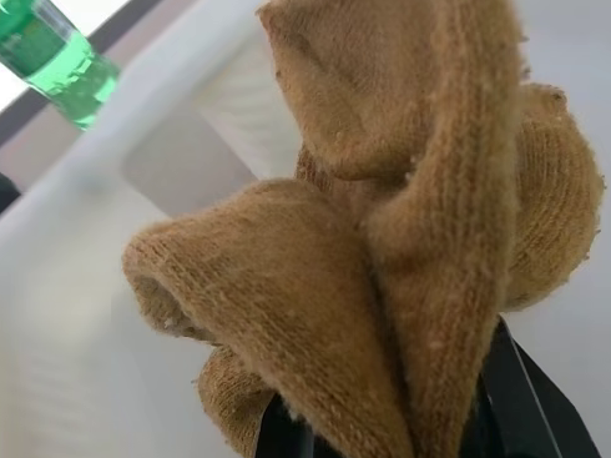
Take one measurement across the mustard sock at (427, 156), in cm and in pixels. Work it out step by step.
True size ≈ 5.1 cm
Edge pixels: (288, 406), (511, 5)
Size in the image = √((511 − 288)² + (406 − 5)²) = 459 px
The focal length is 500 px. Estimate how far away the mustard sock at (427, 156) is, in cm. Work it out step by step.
Distance from the camera = focal length × true size / size in the image = 500 × 5.1 / 459 = 5.6 cm
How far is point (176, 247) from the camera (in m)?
0.06
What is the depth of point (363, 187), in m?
0.08
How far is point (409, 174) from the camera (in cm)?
6.7
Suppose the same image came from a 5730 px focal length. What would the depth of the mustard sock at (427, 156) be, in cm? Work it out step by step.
Distance from the camera = focal length × true size / size in the image = 5730 × 5.1 / 459 = 63.7 cm
